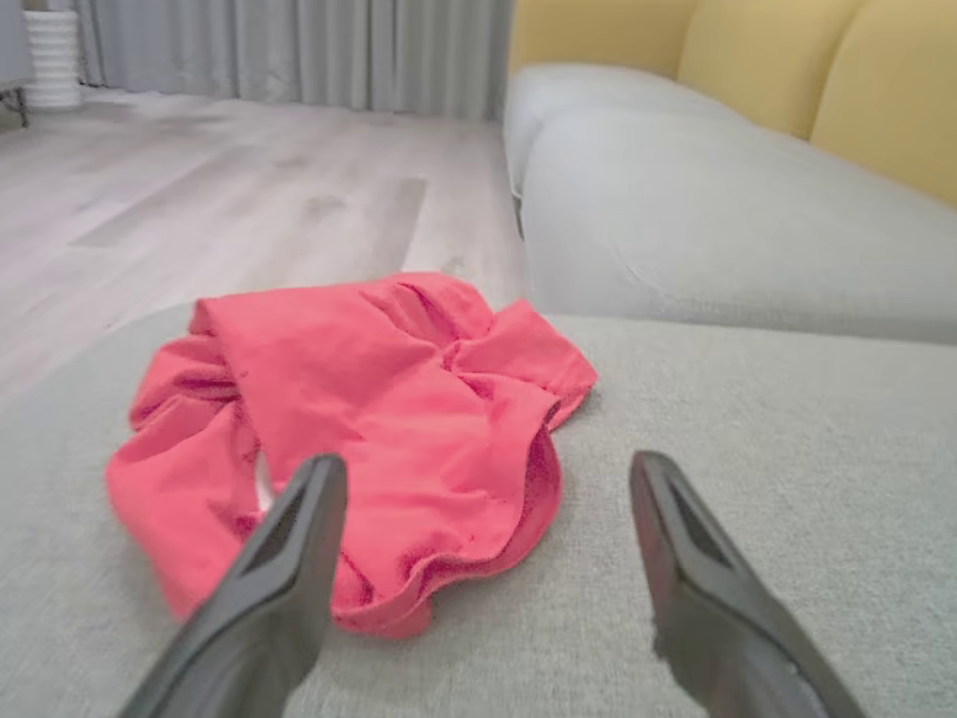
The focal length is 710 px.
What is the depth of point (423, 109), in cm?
354.1
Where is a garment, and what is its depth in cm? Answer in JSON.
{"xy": [379, 373], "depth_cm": 30.0}
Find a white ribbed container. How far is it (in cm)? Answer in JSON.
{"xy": [50, 24], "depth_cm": 262.8}
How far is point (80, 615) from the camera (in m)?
0.222
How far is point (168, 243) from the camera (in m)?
1.606
